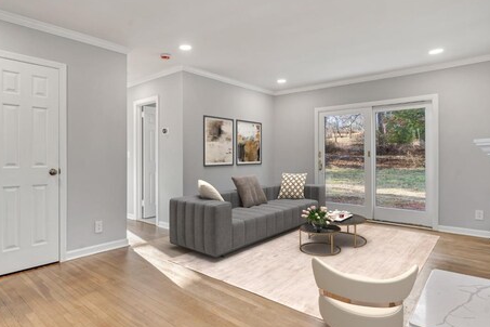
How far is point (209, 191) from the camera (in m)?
3.75
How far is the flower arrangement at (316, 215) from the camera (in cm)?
356.4
